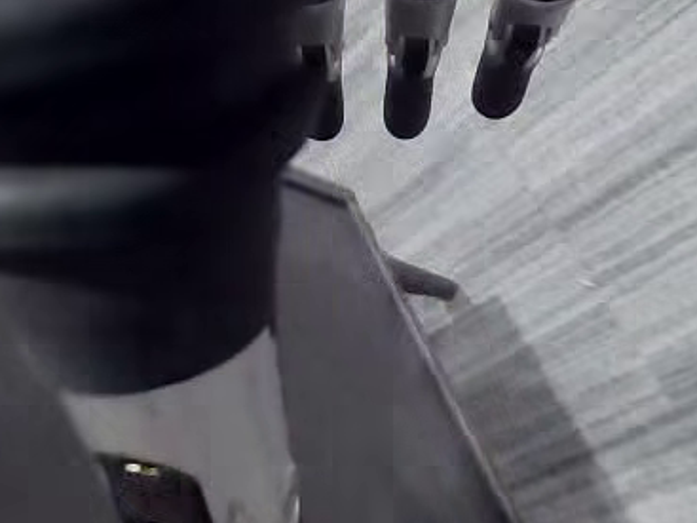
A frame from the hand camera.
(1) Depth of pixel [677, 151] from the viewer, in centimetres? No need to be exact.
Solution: 54 cm
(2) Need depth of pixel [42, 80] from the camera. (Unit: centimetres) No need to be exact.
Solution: 4 cm
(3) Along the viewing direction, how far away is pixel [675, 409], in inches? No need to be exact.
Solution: 21 in
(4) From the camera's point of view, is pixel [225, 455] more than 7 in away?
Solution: no
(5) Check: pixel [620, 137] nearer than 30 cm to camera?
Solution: no
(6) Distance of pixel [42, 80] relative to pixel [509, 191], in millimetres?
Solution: 622 mm
